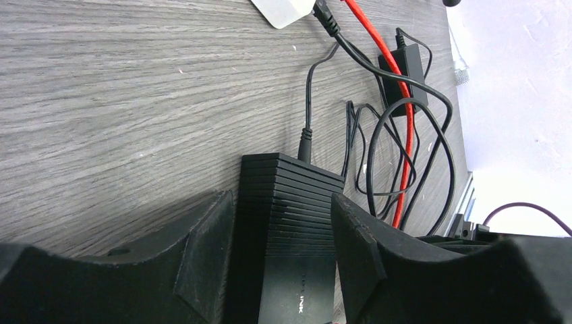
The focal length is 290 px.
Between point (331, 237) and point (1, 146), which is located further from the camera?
point (331, 237)

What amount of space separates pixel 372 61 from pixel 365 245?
0.266 meters

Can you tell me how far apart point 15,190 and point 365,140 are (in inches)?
9.91

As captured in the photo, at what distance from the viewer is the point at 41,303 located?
0.036 m

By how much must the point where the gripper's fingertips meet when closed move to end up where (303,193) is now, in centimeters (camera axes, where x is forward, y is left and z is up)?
(0.8, -1.2, 0.2)

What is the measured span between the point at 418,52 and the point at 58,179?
1.138 ft

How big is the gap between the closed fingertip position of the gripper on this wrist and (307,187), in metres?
0.019

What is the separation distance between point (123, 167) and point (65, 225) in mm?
28

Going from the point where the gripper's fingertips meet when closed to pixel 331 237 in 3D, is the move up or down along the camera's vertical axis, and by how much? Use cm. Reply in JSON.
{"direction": "down", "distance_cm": 2.7}

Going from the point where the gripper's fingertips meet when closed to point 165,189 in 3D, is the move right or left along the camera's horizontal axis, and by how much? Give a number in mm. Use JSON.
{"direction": "left", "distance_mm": 50}

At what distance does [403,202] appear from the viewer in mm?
345

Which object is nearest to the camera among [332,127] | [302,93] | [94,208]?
[94,208]

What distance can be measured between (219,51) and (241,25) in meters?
0.026

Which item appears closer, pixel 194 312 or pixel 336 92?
pixel 194 312

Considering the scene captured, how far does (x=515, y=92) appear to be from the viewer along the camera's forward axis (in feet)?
2.034

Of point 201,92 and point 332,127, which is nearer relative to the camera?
point 201,92

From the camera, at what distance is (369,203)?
0.246 m

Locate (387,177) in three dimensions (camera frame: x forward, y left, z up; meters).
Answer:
(0.315, -0.110, -0.014)

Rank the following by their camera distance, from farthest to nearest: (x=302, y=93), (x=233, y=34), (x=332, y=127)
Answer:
1. (x=332, y=127)
2. (x=302, y=93)
3. (x=233, y=34)

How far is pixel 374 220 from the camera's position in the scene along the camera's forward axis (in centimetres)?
10.4

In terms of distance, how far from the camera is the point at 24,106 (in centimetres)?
9.3

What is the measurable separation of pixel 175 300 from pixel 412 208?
13.88 inches

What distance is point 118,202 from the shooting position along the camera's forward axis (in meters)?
0.112

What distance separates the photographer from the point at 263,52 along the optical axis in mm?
180

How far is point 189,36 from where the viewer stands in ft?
0.462

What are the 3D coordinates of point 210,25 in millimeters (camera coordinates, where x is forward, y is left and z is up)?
(151, 39, 72)

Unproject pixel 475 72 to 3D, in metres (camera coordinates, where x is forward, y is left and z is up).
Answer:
(0.654, -0.430, 0.207)
